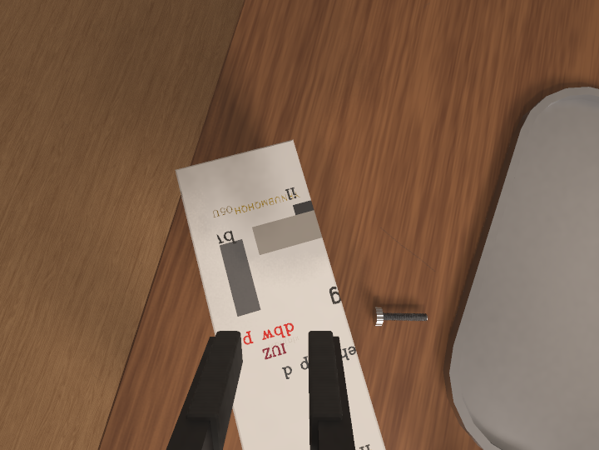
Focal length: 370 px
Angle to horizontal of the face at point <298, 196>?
0 degrees.
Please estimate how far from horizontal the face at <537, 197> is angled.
0 degrees.
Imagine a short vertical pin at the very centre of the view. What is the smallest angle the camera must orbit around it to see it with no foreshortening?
80 degrees.
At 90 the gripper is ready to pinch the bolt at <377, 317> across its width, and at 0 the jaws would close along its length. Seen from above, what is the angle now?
2 degrees.
